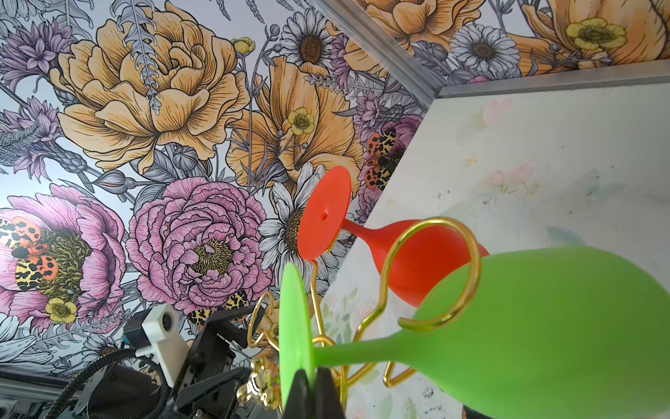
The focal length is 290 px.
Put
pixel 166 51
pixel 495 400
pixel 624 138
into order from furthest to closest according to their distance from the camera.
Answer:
pixel 166 51 → pixel 624 138 → pixel 495 400

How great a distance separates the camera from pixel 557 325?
0.403 ft

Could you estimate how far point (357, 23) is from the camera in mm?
637

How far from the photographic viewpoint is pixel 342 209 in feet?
0.656

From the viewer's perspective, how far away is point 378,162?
0.772 metres

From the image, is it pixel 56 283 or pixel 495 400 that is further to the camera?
pixel 56 283

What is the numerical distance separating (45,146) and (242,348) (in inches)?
20.59

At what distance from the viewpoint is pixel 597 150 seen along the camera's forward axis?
38.6 cm

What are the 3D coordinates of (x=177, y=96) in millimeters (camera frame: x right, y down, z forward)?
(-322, -214, 564)

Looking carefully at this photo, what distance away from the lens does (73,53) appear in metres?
0.487

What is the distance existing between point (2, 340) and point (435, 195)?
972mm

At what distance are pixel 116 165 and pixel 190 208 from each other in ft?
0.530

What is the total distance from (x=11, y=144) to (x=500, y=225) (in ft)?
2.806

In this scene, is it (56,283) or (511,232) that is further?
(56,283)

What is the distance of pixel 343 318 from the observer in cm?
64.9

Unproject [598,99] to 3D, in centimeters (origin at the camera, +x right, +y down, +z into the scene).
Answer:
(34.5, -13.6, 41.3)

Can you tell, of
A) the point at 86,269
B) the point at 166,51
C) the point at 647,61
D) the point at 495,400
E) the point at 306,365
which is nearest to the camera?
the point at 306,365

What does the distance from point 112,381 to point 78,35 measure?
547 mm

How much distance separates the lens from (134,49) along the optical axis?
20.45 inches

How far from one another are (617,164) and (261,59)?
59.6cm

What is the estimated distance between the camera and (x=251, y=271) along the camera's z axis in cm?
72.2

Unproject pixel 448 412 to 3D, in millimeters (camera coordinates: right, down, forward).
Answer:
(153, 258, 388)

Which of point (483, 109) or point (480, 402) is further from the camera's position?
point (483, 109)
